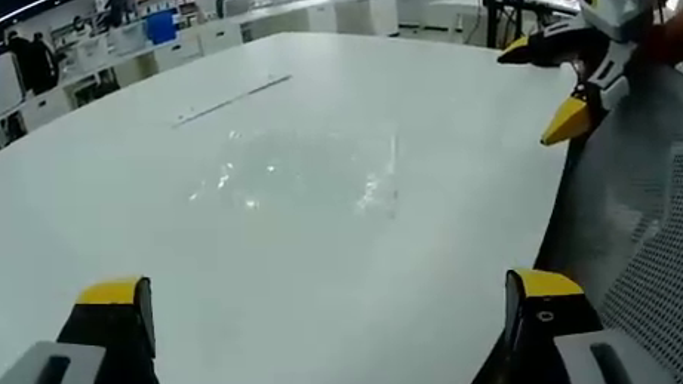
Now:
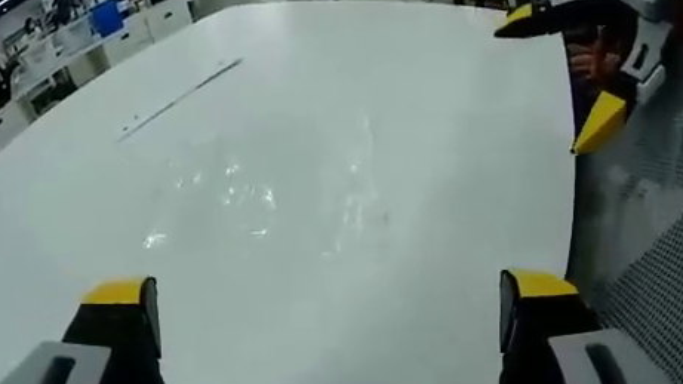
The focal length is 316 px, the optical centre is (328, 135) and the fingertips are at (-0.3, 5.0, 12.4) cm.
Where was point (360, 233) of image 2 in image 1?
[377, 235]
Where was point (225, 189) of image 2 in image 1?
[254, 189]
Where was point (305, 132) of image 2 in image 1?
[336, 140]
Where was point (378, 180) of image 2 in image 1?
[400, 188]
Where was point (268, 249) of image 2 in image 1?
[293, 244]
